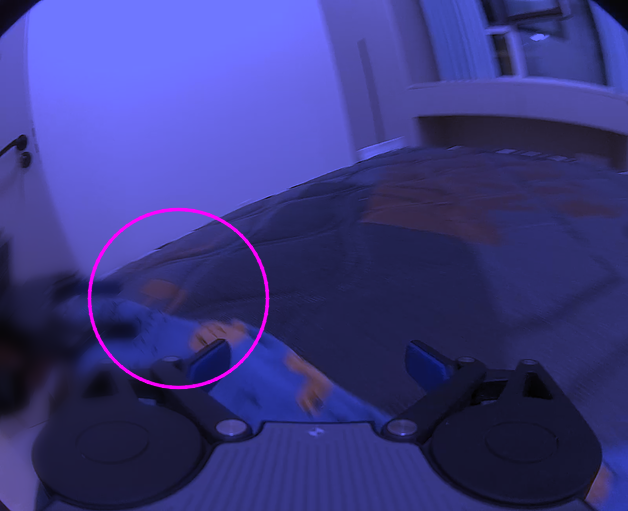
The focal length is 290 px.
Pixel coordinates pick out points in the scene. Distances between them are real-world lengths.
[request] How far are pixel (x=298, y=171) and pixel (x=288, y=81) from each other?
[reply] Around 63.9 cm.
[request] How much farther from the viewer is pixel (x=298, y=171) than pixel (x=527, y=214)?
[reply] Around 146.7 cm.
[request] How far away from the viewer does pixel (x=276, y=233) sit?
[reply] Around 53.1 cm.
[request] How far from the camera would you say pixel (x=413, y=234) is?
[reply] Around 41.9 cm.
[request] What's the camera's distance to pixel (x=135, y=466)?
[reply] Around 4.0 cm.
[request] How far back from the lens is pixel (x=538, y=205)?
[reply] Around 43.9 cm.
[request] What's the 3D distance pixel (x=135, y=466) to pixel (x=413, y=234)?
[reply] Around 43.0 cm.
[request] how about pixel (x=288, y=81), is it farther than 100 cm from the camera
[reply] Yes.
